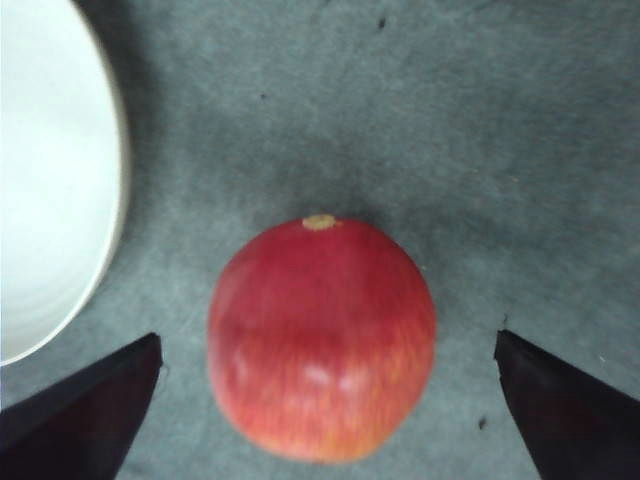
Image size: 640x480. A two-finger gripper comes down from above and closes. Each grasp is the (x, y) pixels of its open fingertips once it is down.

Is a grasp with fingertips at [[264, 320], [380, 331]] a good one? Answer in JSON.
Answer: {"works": false, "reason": "too_narrow"}

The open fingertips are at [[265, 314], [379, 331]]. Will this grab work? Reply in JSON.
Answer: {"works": false, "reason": "too_narrow"}

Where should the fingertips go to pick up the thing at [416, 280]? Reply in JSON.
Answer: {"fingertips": [[218, 243], [432, 409]]}

